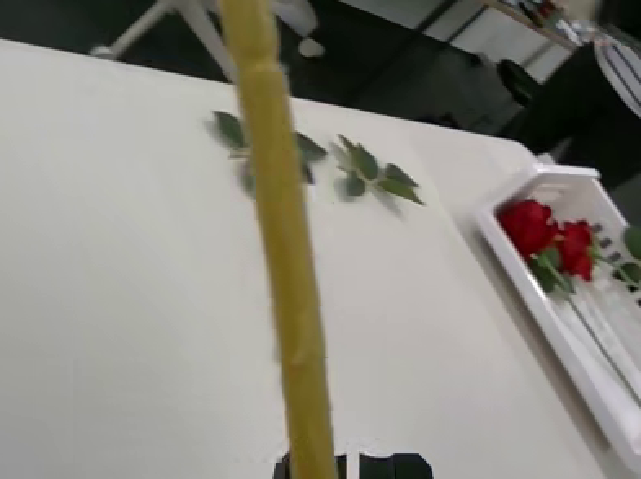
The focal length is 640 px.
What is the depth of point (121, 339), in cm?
39.9
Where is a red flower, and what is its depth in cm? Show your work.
Pixel: (530, 227)
Opposite edges: (517, 204), (545, 246)
Size in the image = √((545 − 517)² + (246 − 204)²) = 50 px
Actual size ≈ 6.3 cm
Depth = focal length × actual size ÷ size in the image = 640 × 6.3 ÷ 50 = 80.6 cm
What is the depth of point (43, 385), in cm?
35.0
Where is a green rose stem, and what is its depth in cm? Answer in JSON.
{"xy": [560, 282], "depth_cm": 84.1}
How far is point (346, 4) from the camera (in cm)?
319.4
